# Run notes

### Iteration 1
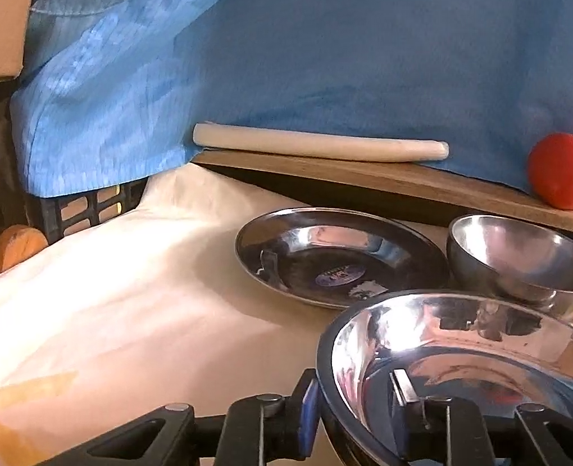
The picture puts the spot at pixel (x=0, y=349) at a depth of 0.181 m.
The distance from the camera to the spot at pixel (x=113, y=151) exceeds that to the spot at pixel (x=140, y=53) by 0.044 m.
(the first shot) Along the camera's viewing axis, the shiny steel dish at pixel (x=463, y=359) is 0.197 m out.

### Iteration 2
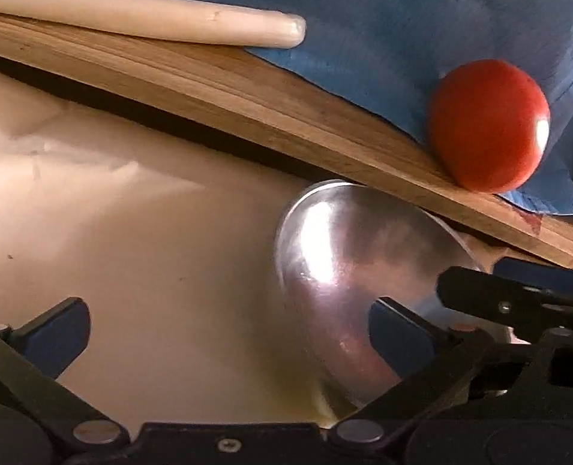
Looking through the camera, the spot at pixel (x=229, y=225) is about 0.221 m away.
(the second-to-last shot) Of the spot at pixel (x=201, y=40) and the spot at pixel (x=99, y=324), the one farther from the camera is the spot at pixel (x=201, y=40).
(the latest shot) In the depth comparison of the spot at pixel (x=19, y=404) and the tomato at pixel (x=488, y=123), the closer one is the spot at pixel (x=19, y=404).
